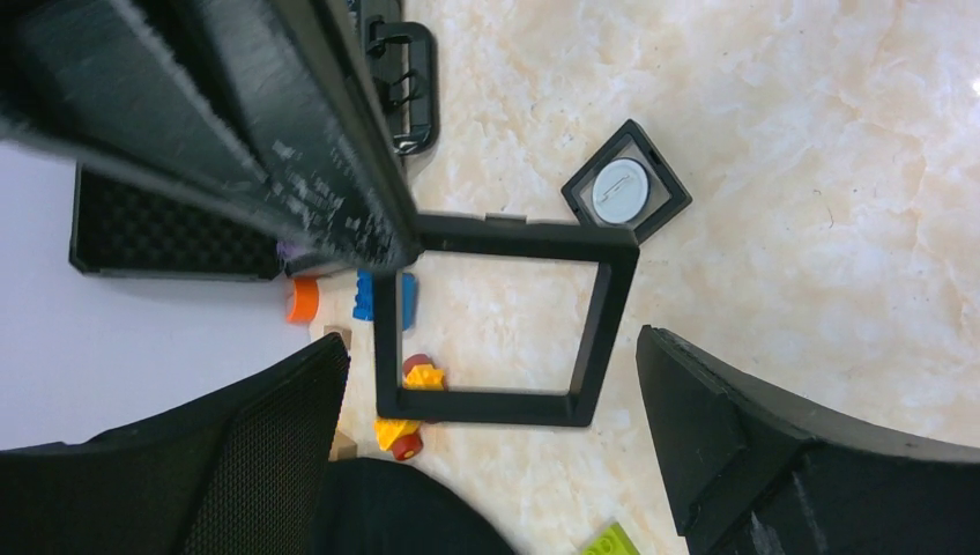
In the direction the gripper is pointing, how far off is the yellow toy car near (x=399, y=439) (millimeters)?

Approx. 106 millimeters.

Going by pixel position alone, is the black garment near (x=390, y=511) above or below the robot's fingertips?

Below.

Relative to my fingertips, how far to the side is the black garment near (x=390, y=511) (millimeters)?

103 millimeters left.

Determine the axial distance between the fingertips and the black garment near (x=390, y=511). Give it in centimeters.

Approx. 5.4 centimeters.

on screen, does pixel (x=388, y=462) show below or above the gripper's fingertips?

Below.

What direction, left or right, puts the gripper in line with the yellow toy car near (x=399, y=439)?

Left.

